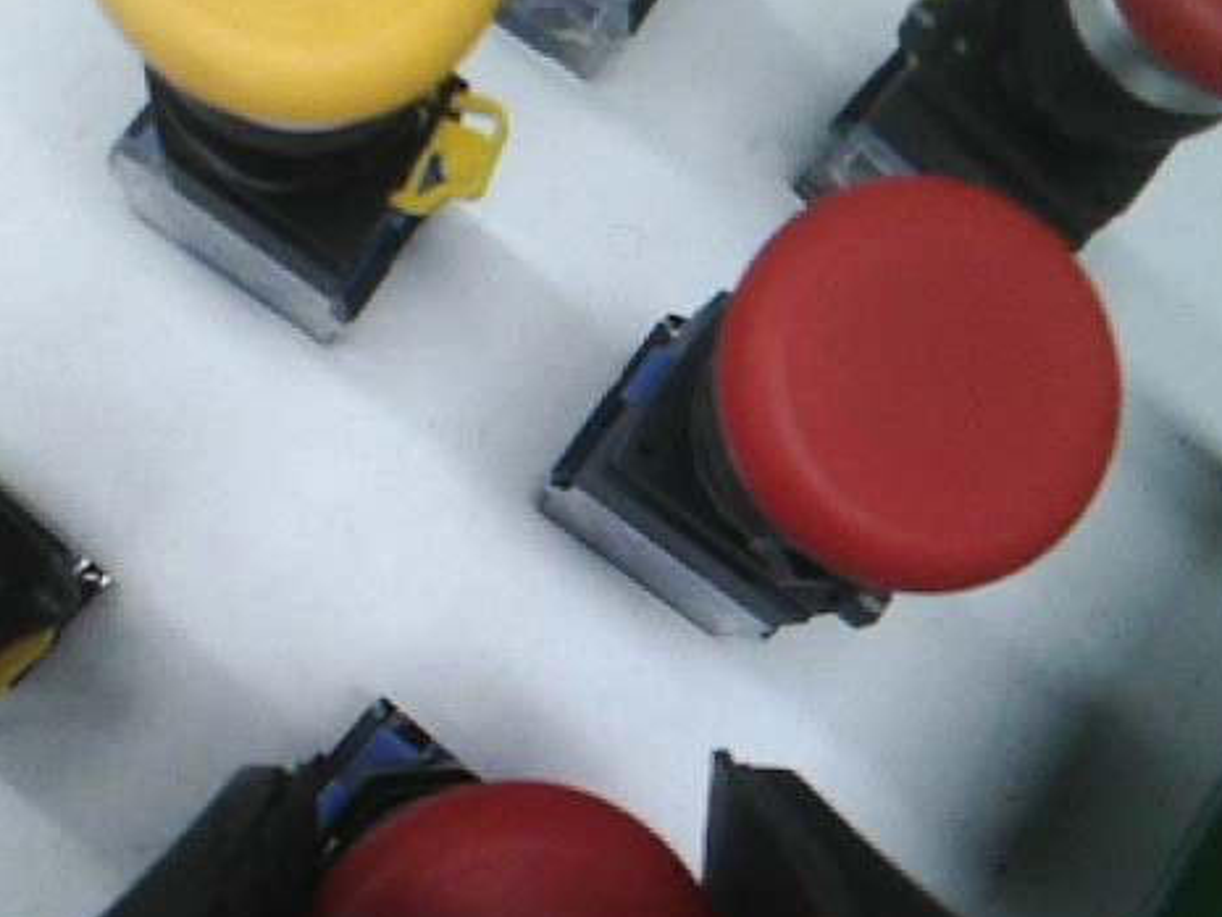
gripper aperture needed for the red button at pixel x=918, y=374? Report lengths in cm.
3.7
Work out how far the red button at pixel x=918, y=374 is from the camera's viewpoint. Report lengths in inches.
4.5
